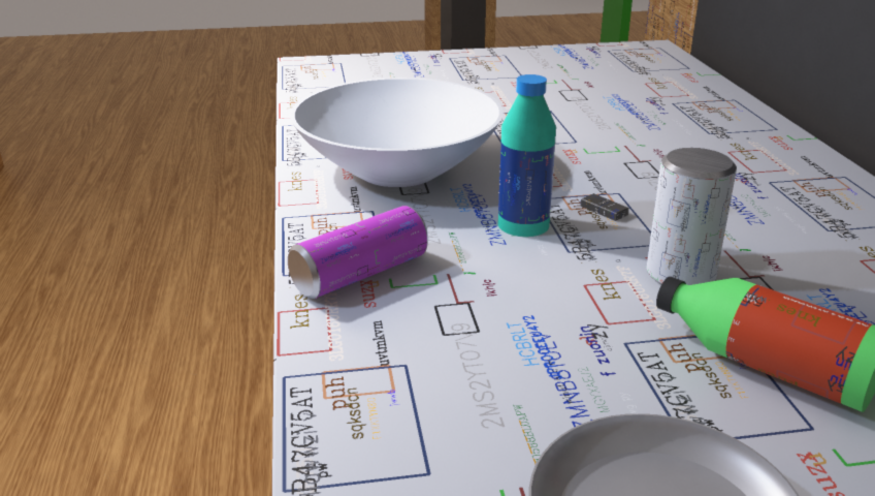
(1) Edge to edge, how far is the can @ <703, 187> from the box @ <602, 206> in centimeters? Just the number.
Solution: 9
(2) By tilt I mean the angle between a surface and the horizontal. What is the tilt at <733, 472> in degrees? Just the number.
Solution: 30
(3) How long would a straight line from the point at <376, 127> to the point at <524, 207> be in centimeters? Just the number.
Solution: 30
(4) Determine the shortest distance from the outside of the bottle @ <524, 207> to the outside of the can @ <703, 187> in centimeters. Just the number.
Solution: 12
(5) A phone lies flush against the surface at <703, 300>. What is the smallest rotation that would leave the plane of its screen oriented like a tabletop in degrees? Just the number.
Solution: 52
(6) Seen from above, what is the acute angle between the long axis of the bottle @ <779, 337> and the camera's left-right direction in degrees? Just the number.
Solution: 40
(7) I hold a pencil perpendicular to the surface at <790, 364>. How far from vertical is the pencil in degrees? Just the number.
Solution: 89
